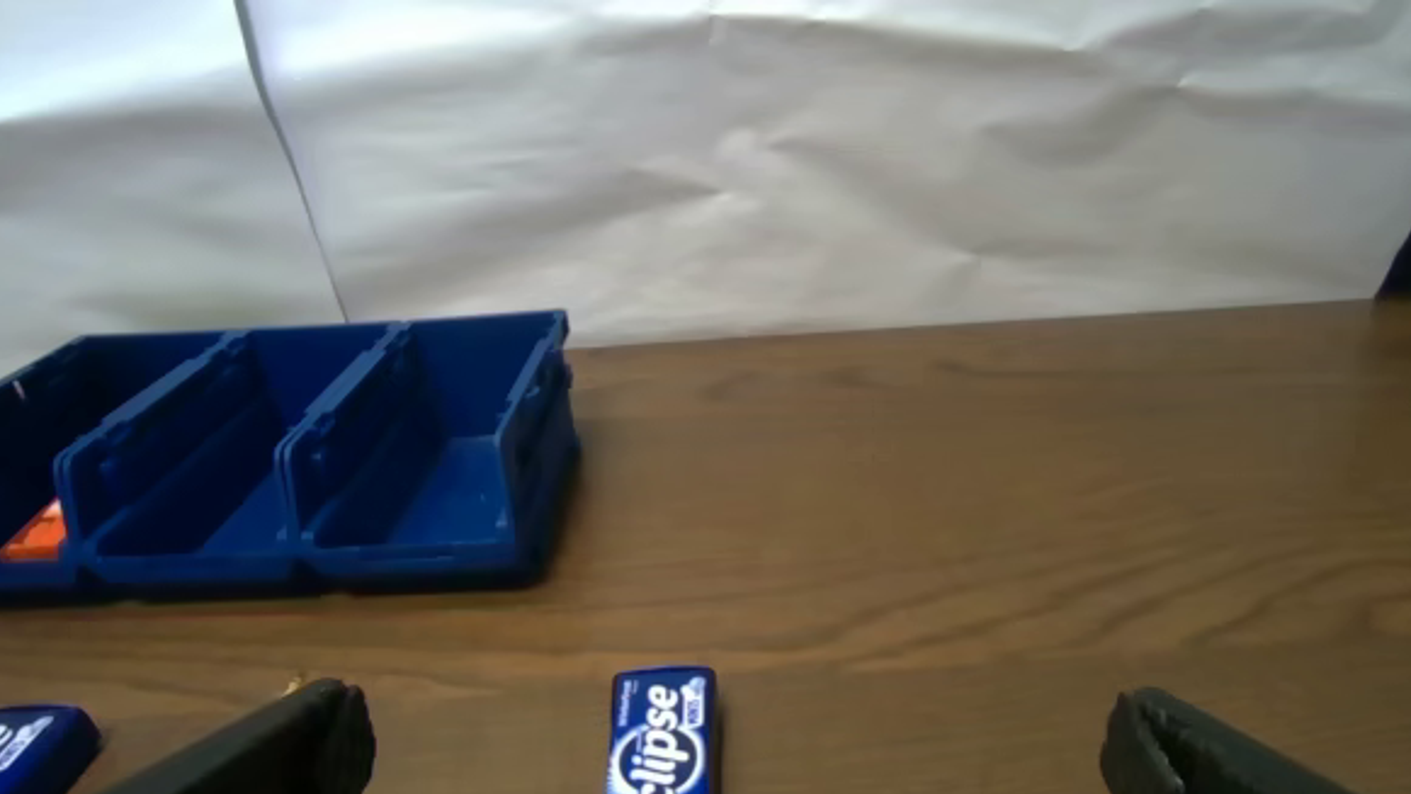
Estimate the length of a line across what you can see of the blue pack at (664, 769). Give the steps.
Real span: about 3.4 cm
Opposite edges: (608, 769), (712, 769)
Span in the image = 712 - 608 = 104 px
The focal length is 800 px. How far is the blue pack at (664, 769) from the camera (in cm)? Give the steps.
Distance = focal length * real span / span in the image = 800 * 3.4 / 104 = 26.2 cm
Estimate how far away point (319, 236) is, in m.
0.565
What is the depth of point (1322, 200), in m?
0.585
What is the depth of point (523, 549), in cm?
35.7
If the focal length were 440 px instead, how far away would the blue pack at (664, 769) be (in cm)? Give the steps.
Distance = focal length * real span / span in the image = 440 * 3.4 / 104 = 14.4 cm
